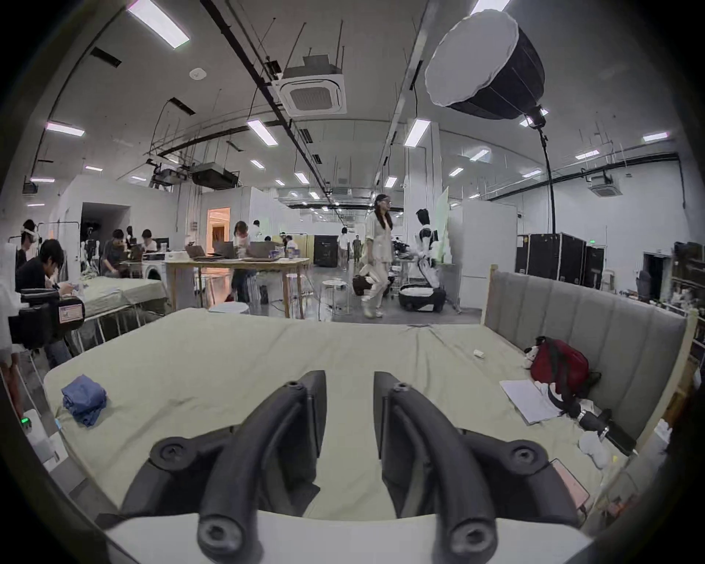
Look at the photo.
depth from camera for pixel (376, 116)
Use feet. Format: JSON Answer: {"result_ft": 15.9}
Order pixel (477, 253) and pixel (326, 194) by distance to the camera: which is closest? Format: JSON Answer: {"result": "pixel (477, 253)"}
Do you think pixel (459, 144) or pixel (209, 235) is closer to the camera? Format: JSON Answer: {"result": "pixel (459, 144)"}
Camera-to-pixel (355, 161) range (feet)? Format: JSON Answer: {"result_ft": 24.0}
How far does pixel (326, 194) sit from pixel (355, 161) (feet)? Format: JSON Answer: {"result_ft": 5.8}
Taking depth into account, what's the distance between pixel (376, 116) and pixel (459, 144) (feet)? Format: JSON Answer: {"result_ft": 9.8}
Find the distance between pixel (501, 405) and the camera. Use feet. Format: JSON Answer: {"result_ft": 1.4}
